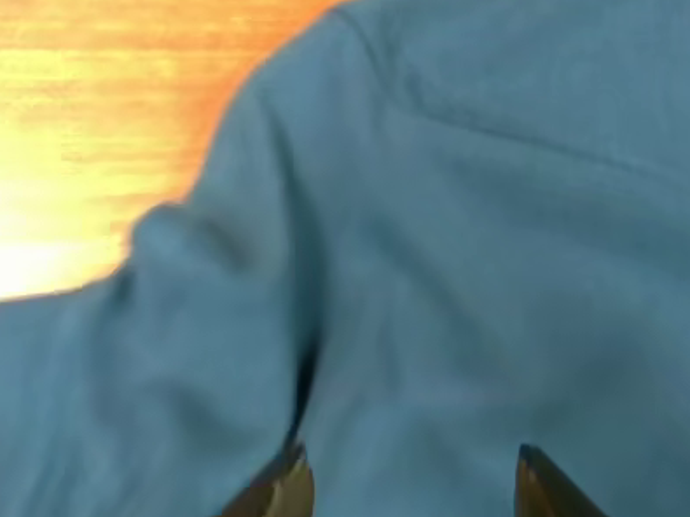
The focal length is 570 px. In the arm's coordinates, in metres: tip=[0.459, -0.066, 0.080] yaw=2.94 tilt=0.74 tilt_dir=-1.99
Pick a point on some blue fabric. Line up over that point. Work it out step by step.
Blue fabric: pixel (531, 203)
Spot straight below the gripper: (358, 447)
Offset right in the image ~ 0.061 m
Offset up in the image ~ 0.089 m
Image right, in the arm's axes = (cos(yaw), sin(yaw)) = (cos(2.94), sin(2.94)) = (-0.980, 0.200)
Image up, in the arm's axes = (-sin(yaw), cos(yaw)) = (-0.200, -0.980)
Move = offset right * image right + offset up * image up = 0.061 * (-0.980, 0.200) + 0.089 * (-0.200, -0.980) = (-0.078, -0.075) m
New position = tip + move = (0.459, -0.066) + (-0.078, -0.075) = (0.381, -0.141) m
Length of the move = sqrt((-0.078)**2 + (-0.075)**2) = 0.108 m
Already lined up (within 0.02 m)? 0.108 >= 0.02, so no
